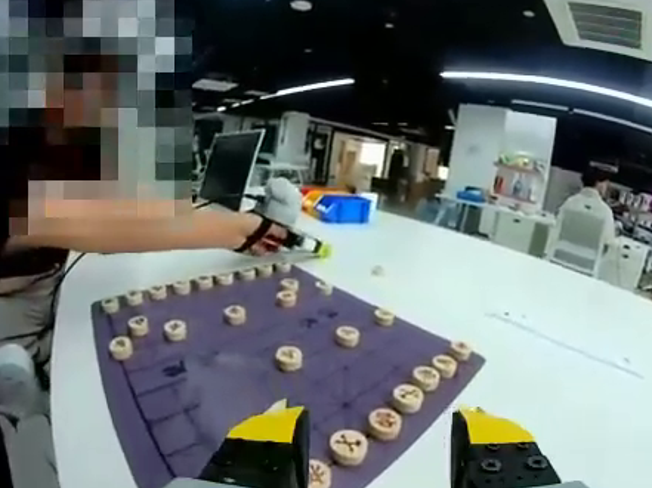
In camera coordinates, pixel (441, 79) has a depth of 4.0 metres.
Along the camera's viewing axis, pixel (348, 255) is 0.7 metres out.
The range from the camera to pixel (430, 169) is 5.4 metres.
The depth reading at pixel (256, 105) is 5.3 metres.
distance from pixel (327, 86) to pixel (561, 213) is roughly 4.4 metres
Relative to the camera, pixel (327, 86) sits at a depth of 5.0 metres.
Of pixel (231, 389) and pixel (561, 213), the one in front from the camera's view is pixel (231, 389).
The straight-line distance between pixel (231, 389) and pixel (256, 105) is 5.9 metres.
